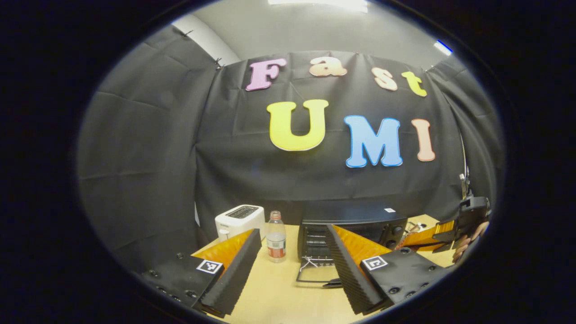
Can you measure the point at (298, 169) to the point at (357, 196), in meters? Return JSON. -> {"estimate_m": 0.369}
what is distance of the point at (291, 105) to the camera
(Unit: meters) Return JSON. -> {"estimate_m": 0.762}
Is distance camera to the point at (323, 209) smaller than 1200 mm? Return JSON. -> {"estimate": true}
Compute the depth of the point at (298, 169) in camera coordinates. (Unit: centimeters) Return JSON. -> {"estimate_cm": 75.4}
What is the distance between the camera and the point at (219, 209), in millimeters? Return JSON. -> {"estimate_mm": 815}
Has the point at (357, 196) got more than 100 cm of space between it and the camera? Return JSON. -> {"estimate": false}
